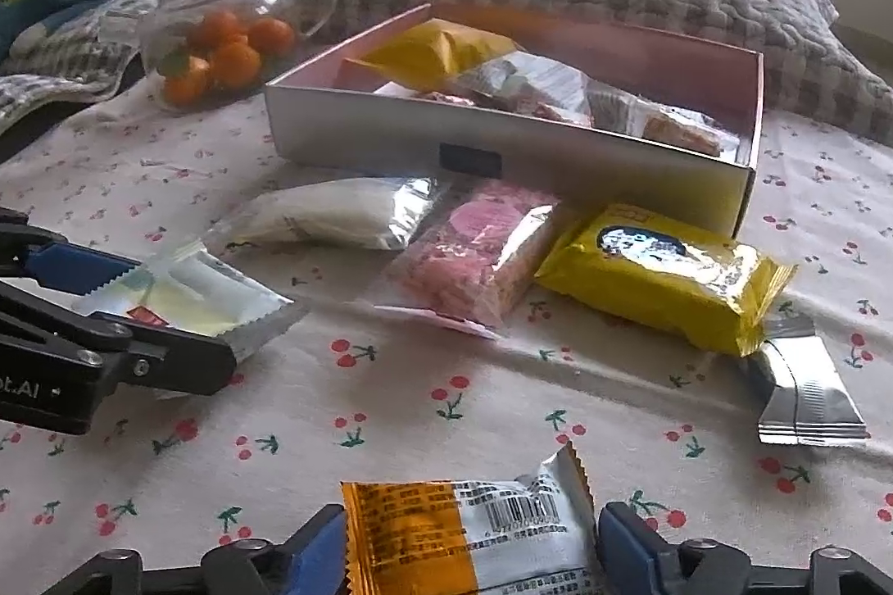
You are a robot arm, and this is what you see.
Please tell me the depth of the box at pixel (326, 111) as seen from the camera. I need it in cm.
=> 28.6
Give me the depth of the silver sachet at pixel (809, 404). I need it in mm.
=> 172
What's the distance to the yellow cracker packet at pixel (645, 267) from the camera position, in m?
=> 0.211
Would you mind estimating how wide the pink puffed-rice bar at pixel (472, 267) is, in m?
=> 0.041
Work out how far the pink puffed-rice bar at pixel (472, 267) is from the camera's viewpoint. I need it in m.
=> 0.203
